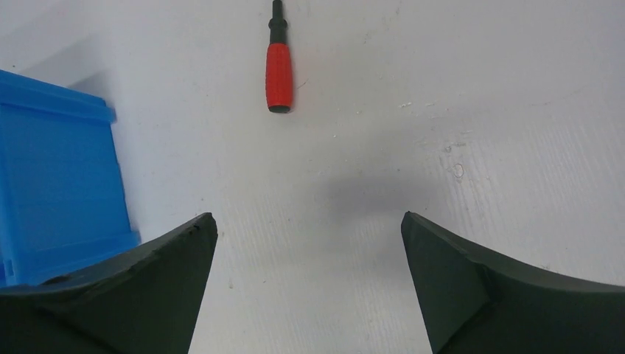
**Question:** Is the screwdriver located at [278, 74] within the 25cm mark from the gripper's fingertips when measured in a straight line?
**Answer:** yes

**Question:** Considering only the vertical axis of the image, is the rectangular translucent blue plastic bin located at [65, 230] down or up from the screwdriver located at [278, 74]?
**Answer:** down

**Question:** If the robot picked up the rectangular translucent blue plastic bin located at [65, 230], would it need to carry it left or right to reach the screwdriver located at [278, 74]?
**Answer:** right

**Question:** Is the gripper's fingertip position short of the rectangular translucent blue plastic bin located at [65, 230] after moving 10cm forward?
**Answer:** no

